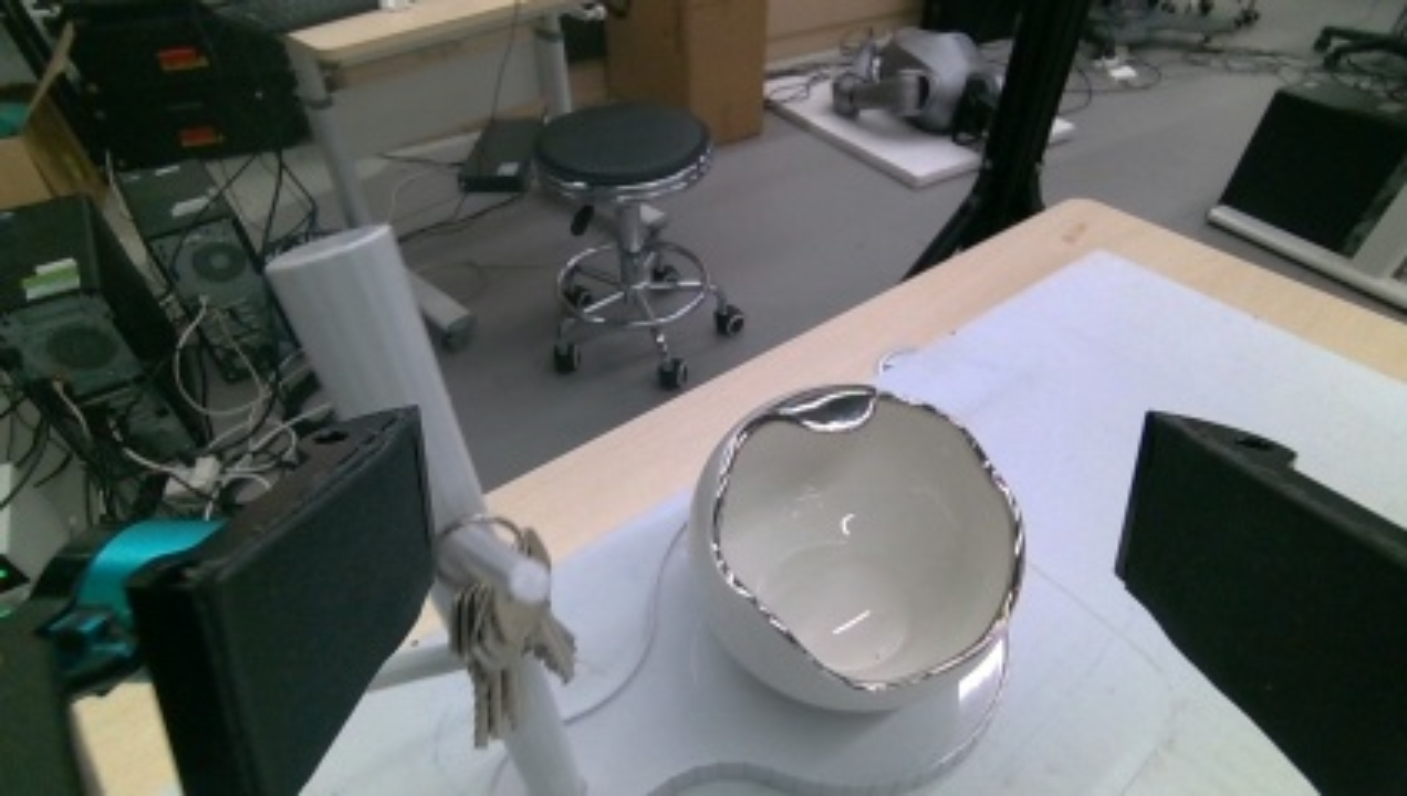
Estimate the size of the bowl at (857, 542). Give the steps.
Real size ≈ 13.1 cm
Edges: (691, 547), (1023, 547)
Size in pixels = 1023 − 691 = 332 px
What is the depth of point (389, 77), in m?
1.71
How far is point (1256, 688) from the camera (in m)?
0.07
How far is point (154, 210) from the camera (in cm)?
135.9
